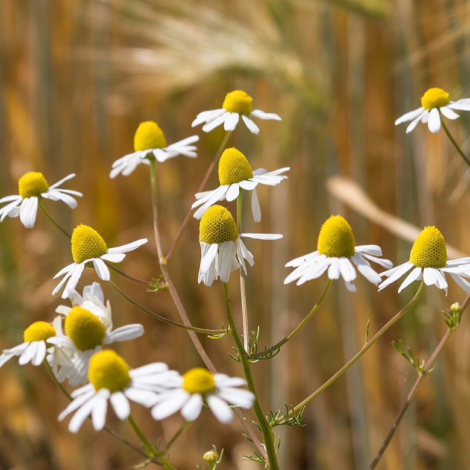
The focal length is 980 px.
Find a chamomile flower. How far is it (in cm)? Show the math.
Pixel: (114, 389)
Edges: (58, 417), (166, 365)
Apparent size = √((166 − 58)² + (417 − 365)²) = 120 px
Physical size ≈ 2.1 cm
Depth = focal length × physical size ÷ apparent size = 980 × 2.1 ÷ 120 = 17.1 cm
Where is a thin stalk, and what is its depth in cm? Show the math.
Pixel: (252, 389)
Edges: (225, 282), (277, 469)
Apparent size = √((277 − 225)² + (469 − 282)²) = 194 px
Physical size ≈ 3.9 cm
Depth = focal length × physical size ÷ apparent size = 980 × 3.9 ÷ 194 = 19.7 cm
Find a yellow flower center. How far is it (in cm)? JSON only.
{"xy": [429, 249], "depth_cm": 20.5}
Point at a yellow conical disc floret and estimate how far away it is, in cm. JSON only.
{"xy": [336, 238], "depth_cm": 19.7}
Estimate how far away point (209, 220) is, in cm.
20.1
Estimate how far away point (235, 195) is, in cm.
21.0
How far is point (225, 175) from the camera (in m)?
0.217
